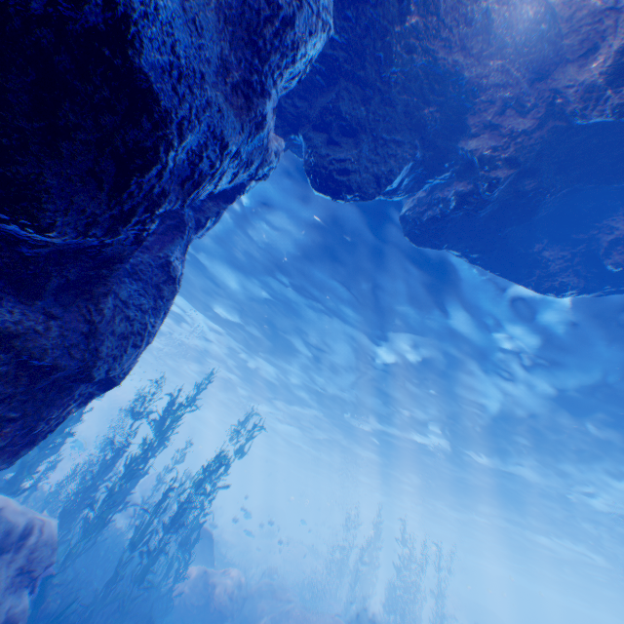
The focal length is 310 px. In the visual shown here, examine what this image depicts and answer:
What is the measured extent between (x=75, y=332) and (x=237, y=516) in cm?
2236

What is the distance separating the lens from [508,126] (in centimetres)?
513

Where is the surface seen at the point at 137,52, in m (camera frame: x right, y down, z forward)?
(-1.15, -1.72, 2.07)

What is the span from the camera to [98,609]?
859cm

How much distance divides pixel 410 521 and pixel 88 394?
62265 millimetres

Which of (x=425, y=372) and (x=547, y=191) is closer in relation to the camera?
(x=547, y=191)

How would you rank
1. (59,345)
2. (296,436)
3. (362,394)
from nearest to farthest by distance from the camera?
(59,345), (362,394), (296,436)

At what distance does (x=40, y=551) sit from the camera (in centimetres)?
506

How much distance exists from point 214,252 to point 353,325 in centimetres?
747

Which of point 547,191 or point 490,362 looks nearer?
point 547,191

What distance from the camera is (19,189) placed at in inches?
79.9

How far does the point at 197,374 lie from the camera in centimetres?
3416

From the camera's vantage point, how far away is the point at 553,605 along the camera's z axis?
62625mm

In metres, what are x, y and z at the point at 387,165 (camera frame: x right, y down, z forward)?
(1.47, -2.86, 6.08)

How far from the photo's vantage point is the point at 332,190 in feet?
20.6

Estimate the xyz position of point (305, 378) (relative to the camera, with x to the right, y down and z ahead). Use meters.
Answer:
(-0.46, 4.80, 22.44)

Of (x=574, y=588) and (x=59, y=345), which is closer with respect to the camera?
(x=59, y=345)

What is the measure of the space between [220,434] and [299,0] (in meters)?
70.1

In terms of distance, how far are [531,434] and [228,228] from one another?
17.9 m

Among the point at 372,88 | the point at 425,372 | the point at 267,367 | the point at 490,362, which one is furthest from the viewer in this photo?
the point at 267,367

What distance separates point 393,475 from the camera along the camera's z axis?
33594 millimetres

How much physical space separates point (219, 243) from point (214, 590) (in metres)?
14.9

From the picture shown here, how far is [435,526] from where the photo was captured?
46.8 metres
